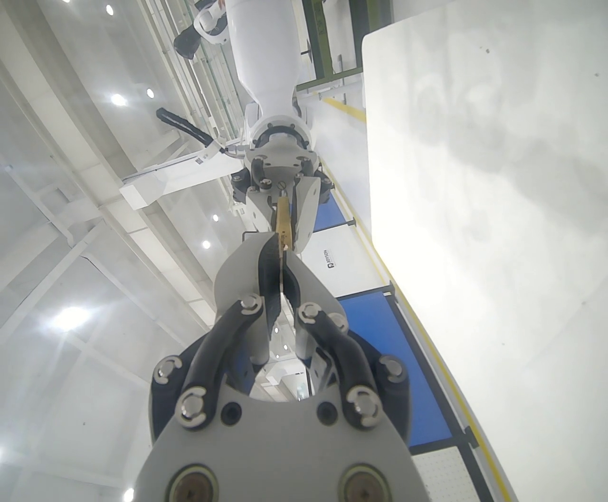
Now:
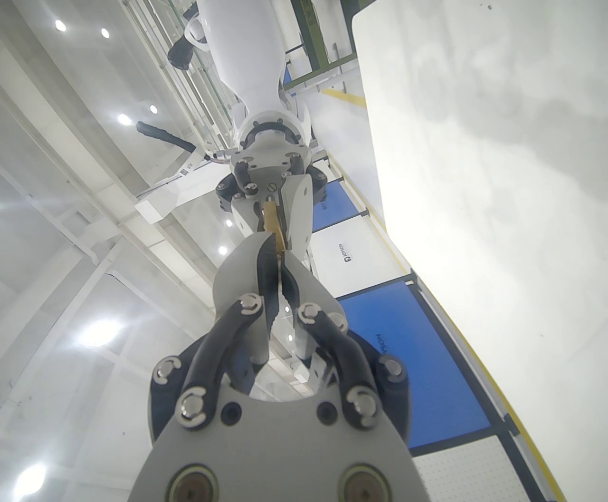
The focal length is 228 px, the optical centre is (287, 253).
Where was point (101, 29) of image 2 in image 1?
[106, 5]
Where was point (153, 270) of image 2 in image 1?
[131, 258]
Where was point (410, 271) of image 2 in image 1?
[389, 282]
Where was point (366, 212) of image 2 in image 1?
[353, 222]
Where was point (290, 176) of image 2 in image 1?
[303, 176]
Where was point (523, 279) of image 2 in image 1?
[491, 292]
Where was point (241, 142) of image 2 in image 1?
[253, 141]
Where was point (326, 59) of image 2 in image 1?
[331, 69]
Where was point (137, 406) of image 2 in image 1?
[100, 396]
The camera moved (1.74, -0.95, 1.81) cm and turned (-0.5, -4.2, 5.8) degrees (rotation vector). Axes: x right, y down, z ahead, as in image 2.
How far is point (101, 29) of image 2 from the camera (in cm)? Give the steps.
Same point in image 1: (106, 5)
Lens distortion: too large to triangulate
Depth: about 311.0 cm
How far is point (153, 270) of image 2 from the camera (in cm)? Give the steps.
Same point in image 1: (131, 258)
Lens distortion: small
Corrected for the turn = (131, 258) rotated by (0.5, 4.2, -5.8) degrees = (156, 270)
Disparity in x = 156 - 153 = 3 px, too small to triangulate
Depth: about 354.6 cm
